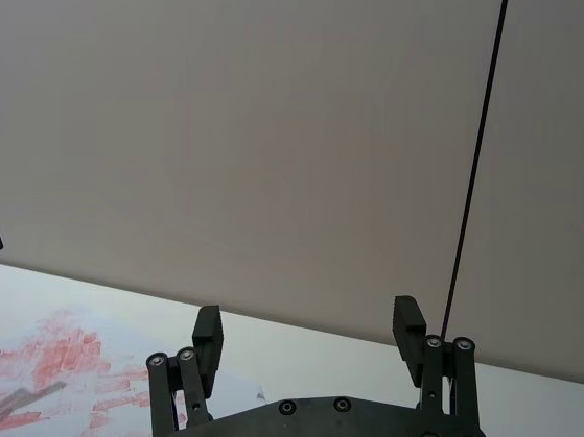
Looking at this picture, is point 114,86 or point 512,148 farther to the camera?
point 114,86

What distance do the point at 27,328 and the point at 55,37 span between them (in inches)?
12.84

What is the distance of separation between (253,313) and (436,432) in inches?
16.06

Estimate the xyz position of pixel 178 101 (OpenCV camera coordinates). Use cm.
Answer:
(-11.7, -12.1, 42.2)

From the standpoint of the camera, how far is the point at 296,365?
42.4 cm

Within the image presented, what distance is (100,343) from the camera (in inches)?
17.73

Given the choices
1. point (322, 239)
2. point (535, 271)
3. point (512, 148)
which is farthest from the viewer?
point (322, 239)

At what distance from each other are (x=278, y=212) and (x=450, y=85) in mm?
204

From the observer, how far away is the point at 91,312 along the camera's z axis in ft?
1.62

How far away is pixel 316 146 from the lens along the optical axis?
389mm

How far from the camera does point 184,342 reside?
0.45 m

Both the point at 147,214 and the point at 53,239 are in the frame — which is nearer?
the point at 147,214

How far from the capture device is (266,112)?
39.2cm

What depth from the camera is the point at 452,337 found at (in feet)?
1.37

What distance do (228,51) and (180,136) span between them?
106 millimetres

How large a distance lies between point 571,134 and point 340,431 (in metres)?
0.31

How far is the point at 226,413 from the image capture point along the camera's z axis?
0.38 meters

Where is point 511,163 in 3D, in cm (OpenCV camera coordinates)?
(18.1, -4.6, 33.4)

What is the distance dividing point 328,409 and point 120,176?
0.44m

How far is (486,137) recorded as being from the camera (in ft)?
1.09

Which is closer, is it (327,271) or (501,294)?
(501,294)

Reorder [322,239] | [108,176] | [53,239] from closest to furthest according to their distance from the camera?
[322,239]
[108,176]
[53,239]

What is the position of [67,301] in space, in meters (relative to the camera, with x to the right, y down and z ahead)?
(-0.276, 0.103, 0.508)
